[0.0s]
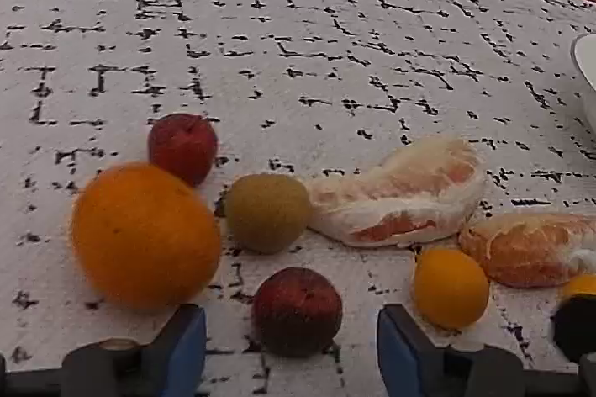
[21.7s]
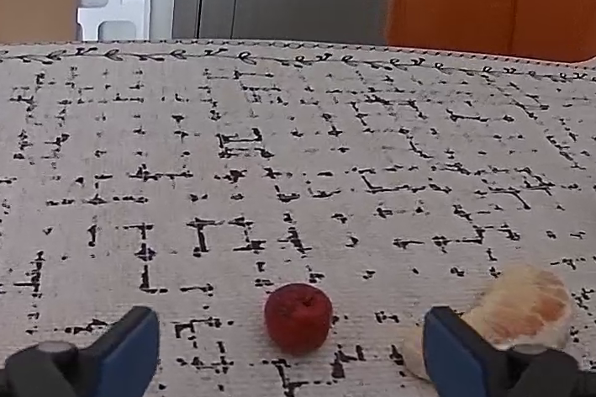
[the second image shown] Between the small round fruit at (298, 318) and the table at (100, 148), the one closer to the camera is the small round fruit.
